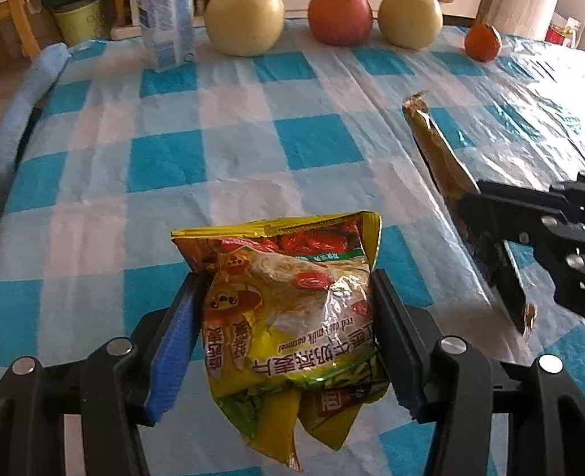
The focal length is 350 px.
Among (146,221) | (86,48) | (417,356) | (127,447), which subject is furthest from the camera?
(86,48)

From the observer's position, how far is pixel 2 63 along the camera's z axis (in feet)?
3.533

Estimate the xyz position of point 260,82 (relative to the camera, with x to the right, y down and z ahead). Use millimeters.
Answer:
(-29, -139, 290)

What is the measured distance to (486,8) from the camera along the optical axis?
1329 millimetres

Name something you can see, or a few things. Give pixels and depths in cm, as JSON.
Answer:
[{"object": "yellow oatmeal packet", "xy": [292, 308], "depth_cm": 10.2}, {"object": "white bottle", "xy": [163, 2], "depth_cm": 23.6}, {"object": "small orange", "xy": [483, 42], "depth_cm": 34.3}, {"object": "sachet", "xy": [439, 155], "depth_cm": 15.5}, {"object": "checked table", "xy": [201, 161], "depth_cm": 23.2}, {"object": "red apple", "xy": [340, 13], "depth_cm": 30.3}]

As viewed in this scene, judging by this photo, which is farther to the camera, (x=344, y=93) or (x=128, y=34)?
(x=128, y=34)

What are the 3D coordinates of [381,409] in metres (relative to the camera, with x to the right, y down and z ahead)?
(0.043, 0.085, 0.152)

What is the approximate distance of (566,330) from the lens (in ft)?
0.569

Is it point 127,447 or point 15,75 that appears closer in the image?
point 127,447

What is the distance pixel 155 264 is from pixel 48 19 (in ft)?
4.867

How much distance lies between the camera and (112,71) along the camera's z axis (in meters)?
0.294

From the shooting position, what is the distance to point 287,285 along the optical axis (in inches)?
4.16

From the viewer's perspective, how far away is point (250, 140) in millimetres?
245

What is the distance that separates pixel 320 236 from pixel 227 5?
0.858 feet

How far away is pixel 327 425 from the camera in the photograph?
0.303 feet

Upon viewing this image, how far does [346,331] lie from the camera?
0.325ft

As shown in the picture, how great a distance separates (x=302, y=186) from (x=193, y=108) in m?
0.119

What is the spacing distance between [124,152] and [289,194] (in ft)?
0.417
